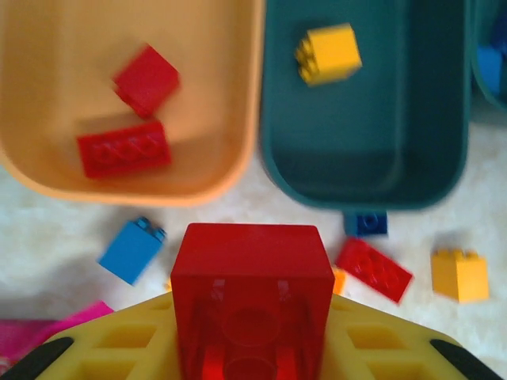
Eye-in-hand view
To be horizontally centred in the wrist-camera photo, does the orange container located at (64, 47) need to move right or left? right
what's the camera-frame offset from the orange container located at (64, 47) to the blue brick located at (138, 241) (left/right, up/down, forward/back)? right 6.6 cm; down 15.2 cm; back 1.7 cm
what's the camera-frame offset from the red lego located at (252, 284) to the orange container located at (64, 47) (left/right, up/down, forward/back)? left 14.8 cm; up 13.4 cm; forward 18.7 cm
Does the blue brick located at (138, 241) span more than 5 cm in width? no
